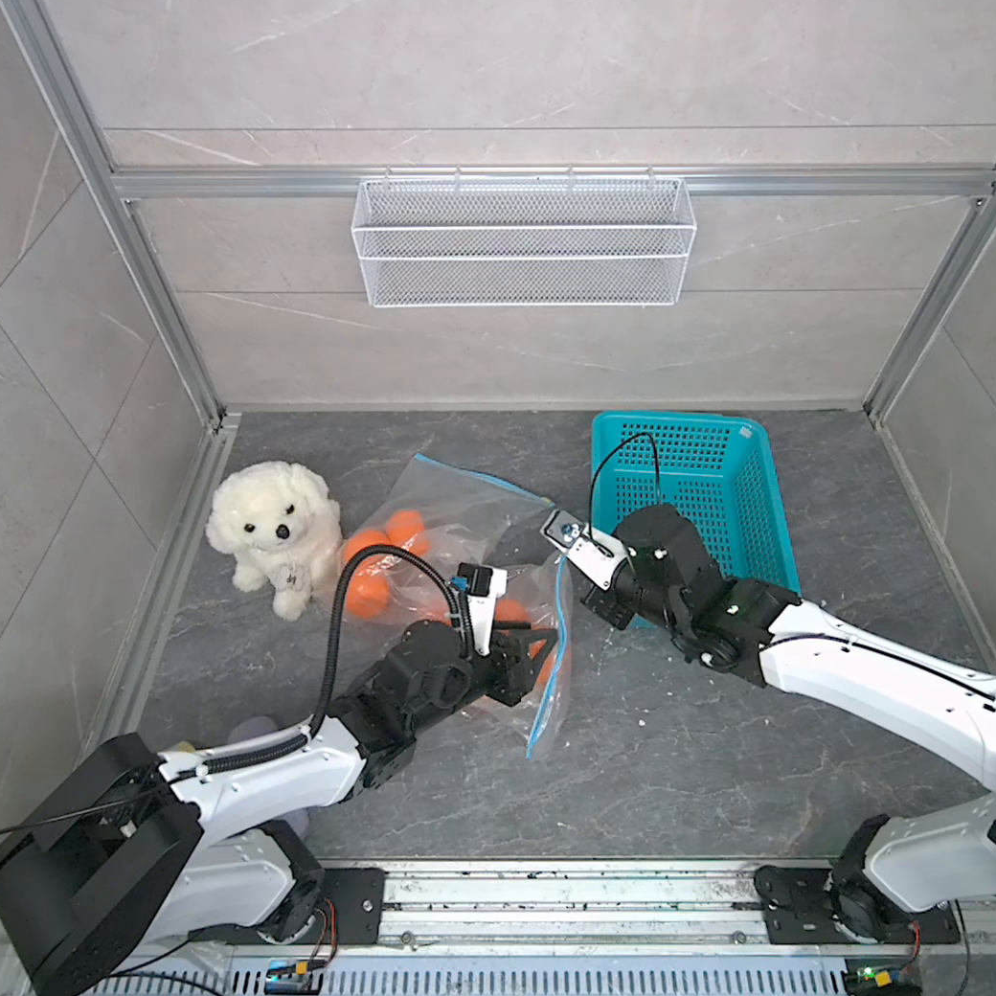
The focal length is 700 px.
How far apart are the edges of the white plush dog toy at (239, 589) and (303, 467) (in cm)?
23.1
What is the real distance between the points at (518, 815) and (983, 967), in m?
0.496
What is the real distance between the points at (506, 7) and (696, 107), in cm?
26.3
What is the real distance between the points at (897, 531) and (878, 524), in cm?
2.8
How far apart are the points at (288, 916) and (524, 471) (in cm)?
67.9
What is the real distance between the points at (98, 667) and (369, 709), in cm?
52.3
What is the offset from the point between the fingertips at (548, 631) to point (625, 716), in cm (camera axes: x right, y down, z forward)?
10.3, 12.6, 7.5
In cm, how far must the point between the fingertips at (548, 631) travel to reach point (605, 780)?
19.9
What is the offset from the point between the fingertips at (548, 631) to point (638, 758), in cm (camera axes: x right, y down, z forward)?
11.3, 16.5, 4.2
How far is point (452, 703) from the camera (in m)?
0.698
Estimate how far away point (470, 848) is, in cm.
79.4
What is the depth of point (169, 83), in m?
0.855
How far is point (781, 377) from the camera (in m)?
1.219
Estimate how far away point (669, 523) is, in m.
0.623
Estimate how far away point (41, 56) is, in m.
0.803
